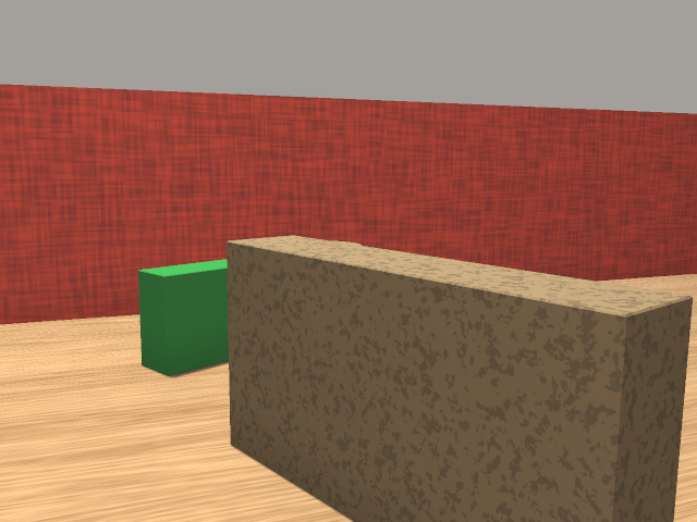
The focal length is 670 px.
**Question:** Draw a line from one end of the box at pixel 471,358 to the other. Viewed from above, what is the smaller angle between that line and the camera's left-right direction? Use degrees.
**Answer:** 49

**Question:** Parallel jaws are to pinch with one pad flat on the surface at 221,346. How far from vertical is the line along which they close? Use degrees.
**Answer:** 90

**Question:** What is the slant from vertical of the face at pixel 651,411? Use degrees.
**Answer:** 0

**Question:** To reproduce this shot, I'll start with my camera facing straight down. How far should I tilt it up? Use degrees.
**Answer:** 81

